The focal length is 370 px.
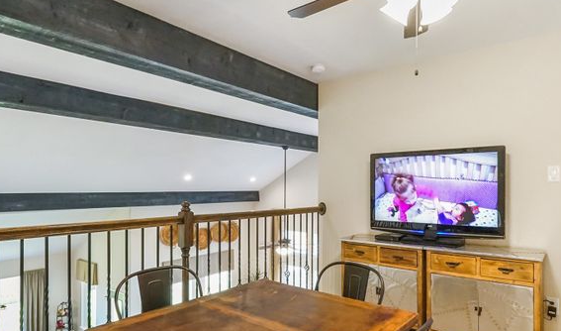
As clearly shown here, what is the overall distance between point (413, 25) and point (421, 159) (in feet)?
5.25

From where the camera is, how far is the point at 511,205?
9.30ft

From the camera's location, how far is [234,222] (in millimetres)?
9412

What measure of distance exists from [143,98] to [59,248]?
5035 millimetres

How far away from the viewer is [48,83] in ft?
13.9

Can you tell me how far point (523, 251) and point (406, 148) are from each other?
131 centimetres

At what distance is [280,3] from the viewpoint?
245 cm

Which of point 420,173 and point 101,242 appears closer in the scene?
point 420,173

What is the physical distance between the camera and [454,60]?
3170mm

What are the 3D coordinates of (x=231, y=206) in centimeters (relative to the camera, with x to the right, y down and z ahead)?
(-117, 107, 969)

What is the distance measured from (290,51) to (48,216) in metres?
6.16

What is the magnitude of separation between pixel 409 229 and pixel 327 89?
1.77 meters

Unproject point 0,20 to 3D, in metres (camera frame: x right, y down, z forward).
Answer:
(-1.42, -0.74, 2.13)

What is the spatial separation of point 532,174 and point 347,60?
1837 millimetres

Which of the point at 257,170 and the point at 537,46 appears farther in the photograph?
the point at 257,170

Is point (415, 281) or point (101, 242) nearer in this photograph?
point (415, 281)

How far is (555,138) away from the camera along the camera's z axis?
2658mm

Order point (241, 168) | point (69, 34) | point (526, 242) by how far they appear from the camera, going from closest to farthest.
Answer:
point (69, 34), point (526, 242), point (241, 168)

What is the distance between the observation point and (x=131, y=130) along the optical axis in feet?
19.1

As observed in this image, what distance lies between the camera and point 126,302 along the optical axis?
2056 millimetres

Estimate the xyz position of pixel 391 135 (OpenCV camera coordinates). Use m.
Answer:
(1.10, -0.29, 3.55)

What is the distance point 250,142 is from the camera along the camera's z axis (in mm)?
6567

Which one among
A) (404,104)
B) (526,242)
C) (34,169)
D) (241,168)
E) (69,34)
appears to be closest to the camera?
(69,34)
